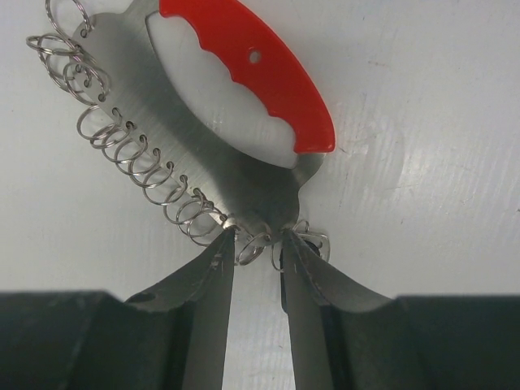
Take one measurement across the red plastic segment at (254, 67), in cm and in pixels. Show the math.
Real span ~ 2.8 cm
Opposite edges: (239, 82), (281, 41)
Apparent span = sqrt((281 - 239)**2 + (82 - 41)**2) = 59 px
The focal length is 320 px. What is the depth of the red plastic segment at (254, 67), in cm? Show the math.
Distance = focal length * real span / apparent span = 320 * 2.8 / 59 = 15.2 cm
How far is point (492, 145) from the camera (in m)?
0.152
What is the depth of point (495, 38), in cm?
14.3
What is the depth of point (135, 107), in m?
0.168
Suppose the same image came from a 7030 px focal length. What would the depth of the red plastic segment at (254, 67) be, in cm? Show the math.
Distance = focal length * real span / apparent span = 7030 * 2.8 / 59 = 333.6 cm
